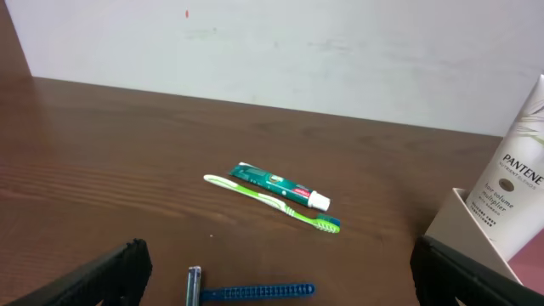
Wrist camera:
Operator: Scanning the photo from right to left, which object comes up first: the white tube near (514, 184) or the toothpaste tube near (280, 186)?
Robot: The white tube.
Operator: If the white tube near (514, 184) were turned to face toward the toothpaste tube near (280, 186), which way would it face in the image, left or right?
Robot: Left.
